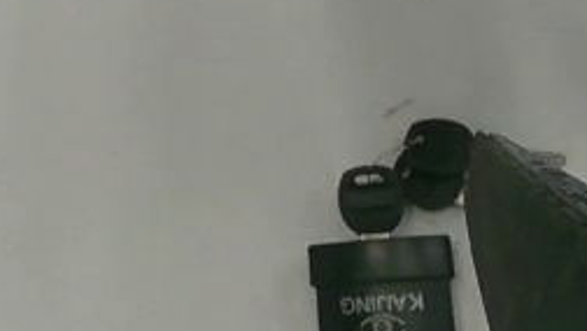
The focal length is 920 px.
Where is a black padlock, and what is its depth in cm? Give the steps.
Location: (385, 308)
Edge pixels: (318, 307), (451, 298)
Apparent size = √((451 − 318)² + (307 − 298)²) = 133 px
Actual size ≈ 5.1 cm
Depth = focal length × actual size / apparent size = 920 × 5.1 / 133 = 35.3 cm
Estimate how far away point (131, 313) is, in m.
0.43
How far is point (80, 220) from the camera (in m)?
0.46
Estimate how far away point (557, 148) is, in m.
0.37
